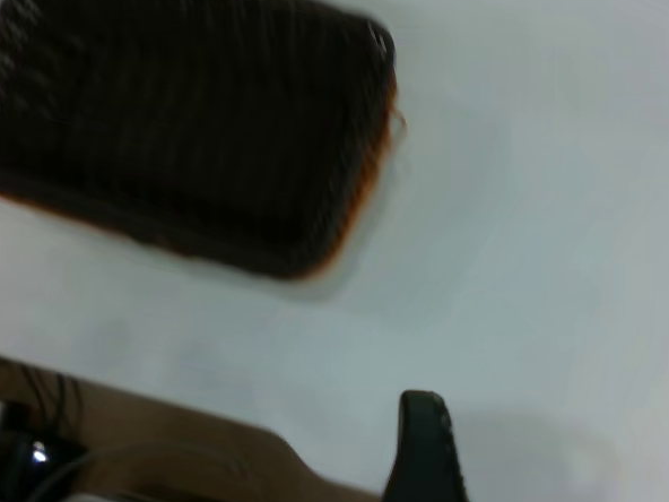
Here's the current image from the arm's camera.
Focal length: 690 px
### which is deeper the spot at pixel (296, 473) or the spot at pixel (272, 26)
Of the spot at pixel (296, 473) and the spot at pixel (272, 26), the one with the larger depth is the spot at pixel (296, 473).

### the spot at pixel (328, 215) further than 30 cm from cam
Yes

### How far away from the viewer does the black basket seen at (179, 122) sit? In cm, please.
As far as I can tell, the black basket seen at (179, 122) is 59.8 cm from the camera.

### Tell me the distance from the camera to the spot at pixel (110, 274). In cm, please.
The depth of the spot at pixel (110, 274) is 59.3 cm.

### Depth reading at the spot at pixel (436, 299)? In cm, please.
In this image, the depth of the spot at pixel (436, 299) is roughly 56.3 cm.

